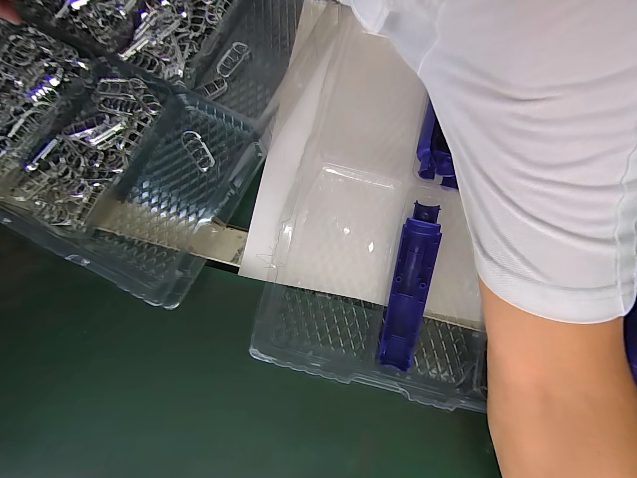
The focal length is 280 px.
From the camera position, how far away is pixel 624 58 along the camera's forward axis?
11.8cm

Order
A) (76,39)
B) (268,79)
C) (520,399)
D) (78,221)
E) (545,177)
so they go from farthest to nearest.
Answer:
(268,79) > (76,39) > (78,221) > (520,399) > (545,177)

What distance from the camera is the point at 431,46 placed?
20.6cm

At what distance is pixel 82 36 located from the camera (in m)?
0.33

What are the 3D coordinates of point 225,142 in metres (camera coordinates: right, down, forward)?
(-0.108, -0.112, 0.322)

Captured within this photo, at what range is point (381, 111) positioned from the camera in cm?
33.6

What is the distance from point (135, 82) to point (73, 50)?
0.266 feet

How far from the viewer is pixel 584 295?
6.45 inches

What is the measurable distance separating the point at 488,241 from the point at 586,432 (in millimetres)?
134

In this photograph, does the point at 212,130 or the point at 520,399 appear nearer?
the point at 520,399

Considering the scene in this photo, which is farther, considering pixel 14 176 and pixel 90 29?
pixel 90 29

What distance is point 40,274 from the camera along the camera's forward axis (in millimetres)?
464

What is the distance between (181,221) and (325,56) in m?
0.26

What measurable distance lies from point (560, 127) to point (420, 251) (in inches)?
6.49

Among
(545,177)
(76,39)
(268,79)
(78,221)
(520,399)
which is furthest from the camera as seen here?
(268,79)

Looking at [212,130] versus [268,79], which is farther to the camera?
[268,79]

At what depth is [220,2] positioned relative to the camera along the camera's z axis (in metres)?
0.34

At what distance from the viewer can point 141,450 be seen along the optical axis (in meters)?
0.58

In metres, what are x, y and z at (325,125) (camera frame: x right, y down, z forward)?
(0.009, -0.135, 0.329)

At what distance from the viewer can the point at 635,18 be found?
112mm

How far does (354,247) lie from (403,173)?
0.337 feet

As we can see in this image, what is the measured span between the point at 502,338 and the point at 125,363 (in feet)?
2.31

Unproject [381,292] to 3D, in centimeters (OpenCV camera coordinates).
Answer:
(6.7, 5.7, 29.3)
